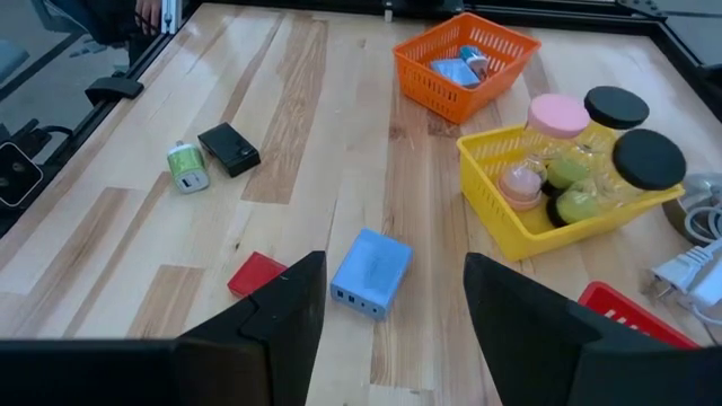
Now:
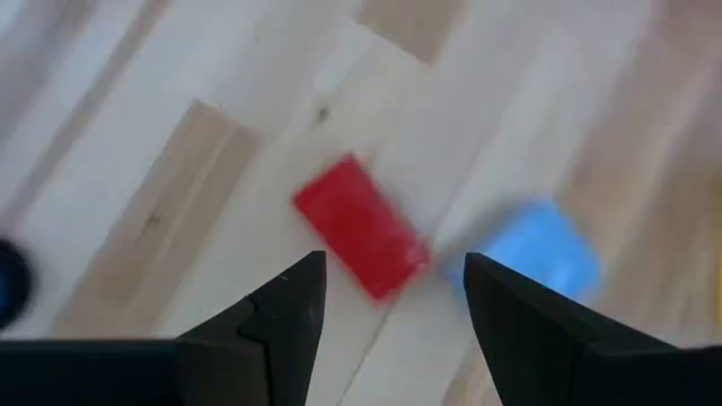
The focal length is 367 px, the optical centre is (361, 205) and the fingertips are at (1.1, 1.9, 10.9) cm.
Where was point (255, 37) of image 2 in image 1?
[191, 225]
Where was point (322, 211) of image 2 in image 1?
[245, 282]
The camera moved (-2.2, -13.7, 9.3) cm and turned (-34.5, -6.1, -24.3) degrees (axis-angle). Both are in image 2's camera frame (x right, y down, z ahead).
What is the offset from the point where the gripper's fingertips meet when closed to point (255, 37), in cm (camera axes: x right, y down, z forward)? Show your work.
In image 1: (191, 225)
Lens distortion: small
Without the rotation = (191, 225) rotated by (34.5, 6.1, 24.3) degrees = (264, -91)
Parallax in y = -91 - 37 = -128 px
Pixels from centre = -91 - 205 = -296 px
Depth = (focal length * move down - pixels from centre * move ahead) / parallax = (367 * (-13.7) - (-296) * 9.3) / (-128) = (-5027.9 - (-2752.8)) / (-128) = -2275.1 / (-128) = 17.8 cm
Right of the camera = (x - centre x) * depth / focal length = (255 - 361) * 17.8 / 367 = -5.1 cm
Down from the camera = (y - centre y) * depth / focal length = (37 - 205) * 17.8 / 367 = -8.1 cm
Offset = (right, down, depth) - fingertips = (-5.1, -8.1, 17.8) - (1.1, 1.9, 10.9) = (-6.2, -10.0, 6.9) cm
Between the fingers? no
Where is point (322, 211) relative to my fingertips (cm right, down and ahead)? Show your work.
In image 1: (245, 282)
Lens distortion: small
Without the rotation = (245, 282) rotated by (34.5, 6.1, 24.3) degrees = (305, 7)
Parallax in y = 7 - 211 = -204 px
Pixels from centre = 7 - 205 = -198 px
Depth = (focal length * move down - pixels from centre * move ahead) / parallax = (367 * (-13.7) - (-198) * 9.3) / (-204) = (-5027.9 - (-1841.4)) / (-204) = -3186.5 / (-204) = 15.6 cm
Right of the camera = (x - centre x) * depth / focal length = (322 - 361) * 15.6 / 367 = -1.7 cm
Down from the camera = (y - centre y) * depth / focal length = (211 - 205) * 15.6 / 367 = 0.3 cm
Offset = (right, down, depth) - fingertips = (-1.7, 0.3, 15.6) - (1.1, 1.9, 10.9) = (-2.8, -1.6, 4.7) cm
Between the fingers? no
